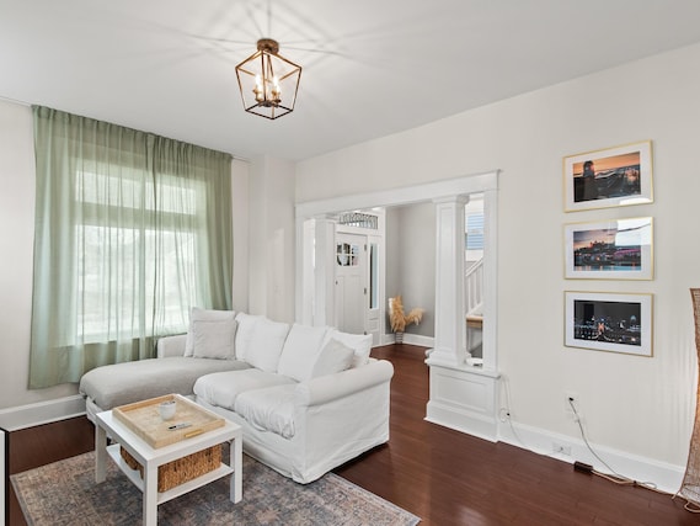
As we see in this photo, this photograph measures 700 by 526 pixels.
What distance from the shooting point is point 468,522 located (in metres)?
2.20

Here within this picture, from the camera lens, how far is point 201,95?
10.8 feet

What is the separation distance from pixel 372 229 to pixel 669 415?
199 inches

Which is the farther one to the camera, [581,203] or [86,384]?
[86,384]

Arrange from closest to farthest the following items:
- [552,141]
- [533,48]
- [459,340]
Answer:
[533,48] < [552,141] < [459,340]

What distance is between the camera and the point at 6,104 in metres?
3.45

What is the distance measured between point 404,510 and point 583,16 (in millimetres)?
3017

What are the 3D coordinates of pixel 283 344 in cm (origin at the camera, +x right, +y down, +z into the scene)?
(-62, 76, 370)

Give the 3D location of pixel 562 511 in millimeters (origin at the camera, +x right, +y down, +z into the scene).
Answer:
(1247, 1454, 2293)

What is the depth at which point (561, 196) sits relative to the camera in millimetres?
3018

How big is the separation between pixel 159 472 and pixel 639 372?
10.1 feet

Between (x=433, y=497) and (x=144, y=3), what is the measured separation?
332 cm

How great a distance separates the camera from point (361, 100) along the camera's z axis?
337cm

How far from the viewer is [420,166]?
392cm

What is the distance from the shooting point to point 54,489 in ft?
8.09

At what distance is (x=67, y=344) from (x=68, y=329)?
0.14 metres

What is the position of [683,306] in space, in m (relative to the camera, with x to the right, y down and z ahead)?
(2.14, 0.28, 2.51)

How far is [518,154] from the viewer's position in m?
3.24

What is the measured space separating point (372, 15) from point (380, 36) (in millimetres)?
209

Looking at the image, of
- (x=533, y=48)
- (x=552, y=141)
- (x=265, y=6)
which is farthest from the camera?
(x=552, y=141)

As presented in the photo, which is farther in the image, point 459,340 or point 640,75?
point 459,340

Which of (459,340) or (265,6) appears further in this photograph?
(459,340)

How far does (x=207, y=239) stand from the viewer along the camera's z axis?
4678mm
